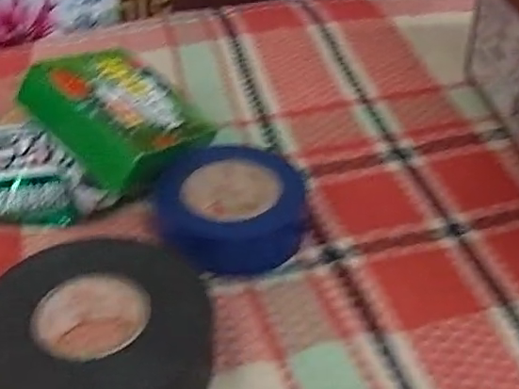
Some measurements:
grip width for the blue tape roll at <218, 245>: 2.2 inches.
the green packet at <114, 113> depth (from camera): 10.0 inches.
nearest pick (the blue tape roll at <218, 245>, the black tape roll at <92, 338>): The black tape roll.
